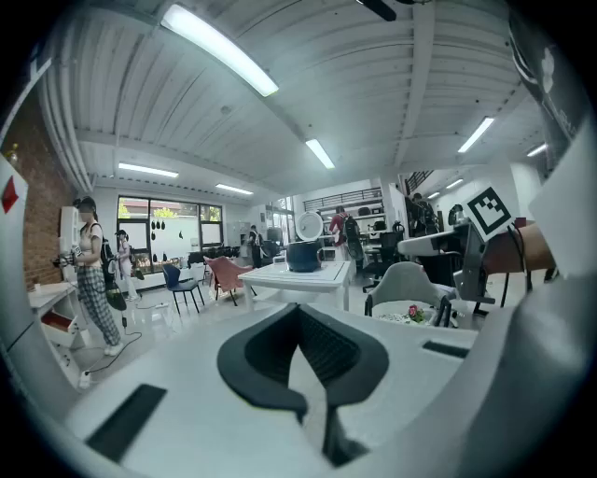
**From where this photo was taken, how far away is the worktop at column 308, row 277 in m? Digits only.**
0.89

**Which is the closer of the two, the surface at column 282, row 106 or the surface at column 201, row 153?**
surface at column 282, row 106

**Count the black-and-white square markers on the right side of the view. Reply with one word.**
One

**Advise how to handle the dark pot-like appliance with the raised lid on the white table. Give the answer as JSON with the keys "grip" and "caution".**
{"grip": "hold the body firmly from both sides and keep it level", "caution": "close the lid gently before moving it, and treat it as possibly hot"}

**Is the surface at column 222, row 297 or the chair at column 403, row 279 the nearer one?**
chair at column 403, row 279

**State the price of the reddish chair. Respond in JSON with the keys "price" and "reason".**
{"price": null, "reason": "The photo doesn't show what the chair cost, so I can't tell."}

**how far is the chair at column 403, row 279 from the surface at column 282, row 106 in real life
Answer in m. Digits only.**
2.49

